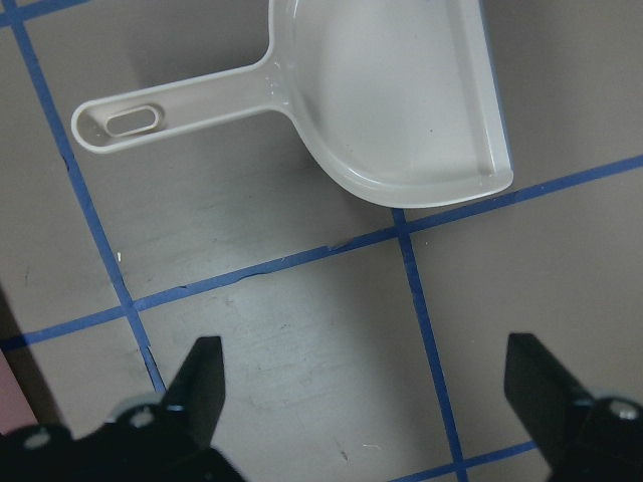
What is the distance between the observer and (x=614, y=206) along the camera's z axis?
398mm

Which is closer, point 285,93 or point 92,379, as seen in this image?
point 285,93

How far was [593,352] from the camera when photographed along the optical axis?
0.41 m

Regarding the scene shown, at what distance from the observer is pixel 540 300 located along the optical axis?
1.330 ft

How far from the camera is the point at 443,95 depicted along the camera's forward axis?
0.37m

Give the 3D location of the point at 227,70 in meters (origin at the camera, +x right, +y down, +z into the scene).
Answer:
(-0.080, -0.137, 0.376)

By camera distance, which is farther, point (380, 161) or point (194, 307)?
point (194, 307)

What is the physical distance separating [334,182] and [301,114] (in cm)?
6.0

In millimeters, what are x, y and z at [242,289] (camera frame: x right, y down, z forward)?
(-71, 42, 395)

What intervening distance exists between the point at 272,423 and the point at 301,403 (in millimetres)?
32

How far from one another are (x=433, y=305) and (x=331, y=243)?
0.10 meters

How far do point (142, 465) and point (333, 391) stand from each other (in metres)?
0.34

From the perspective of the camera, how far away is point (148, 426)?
3.70 inches

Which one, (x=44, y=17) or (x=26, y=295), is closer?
(x=44, y=17)

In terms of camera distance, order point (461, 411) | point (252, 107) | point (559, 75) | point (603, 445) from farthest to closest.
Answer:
1. point (461, 411)
2. point (559, 75)
3. point (252, 107)
4. point (603, 445)

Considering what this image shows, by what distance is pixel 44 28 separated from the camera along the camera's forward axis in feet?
1.19

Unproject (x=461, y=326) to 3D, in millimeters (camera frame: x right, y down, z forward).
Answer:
(118, 76, 406)

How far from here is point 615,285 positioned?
40.7cm

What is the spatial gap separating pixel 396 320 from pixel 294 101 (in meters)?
0.20

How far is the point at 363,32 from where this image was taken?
0.35 metres

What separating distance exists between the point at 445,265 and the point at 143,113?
267 mm

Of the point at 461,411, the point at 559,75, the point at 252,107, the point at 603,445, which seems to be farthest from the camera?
the point at 461,411

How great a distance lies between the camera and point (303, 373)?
406 millimetres
